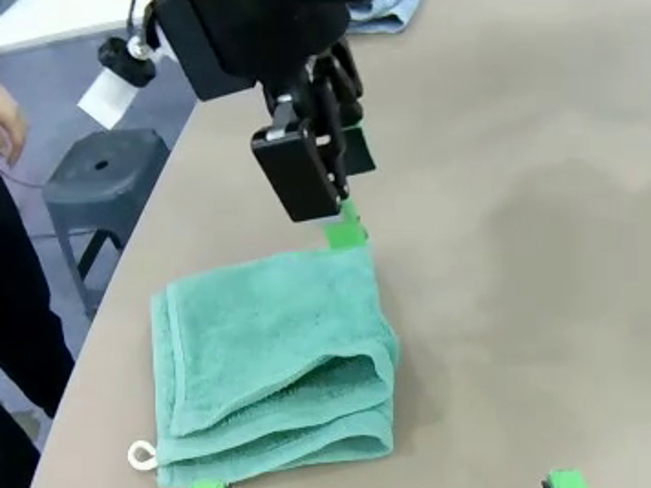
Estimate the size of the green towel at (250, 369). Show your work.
True span ≈ 17.6 cm
Endpoints: (156, 385), (398, 344)
Apparent span = √((398 - 156)² + (385 - 344)²) = 245 px
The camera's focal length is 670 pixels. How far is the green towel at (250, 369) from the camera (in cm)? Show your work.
Depth = focal length · true span / apparent span = 670 · 17.6 / 245 = 48.1 cm
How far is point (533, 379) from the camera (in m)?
0.460
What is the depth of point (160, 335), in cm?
48.2
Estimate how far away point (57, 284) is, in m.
1.811
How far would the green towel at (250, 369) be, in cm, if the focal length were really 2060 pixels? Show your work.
Depth = focal length · true span / apparent span = 2060 · 17.6 / 245 = 148.0 cm
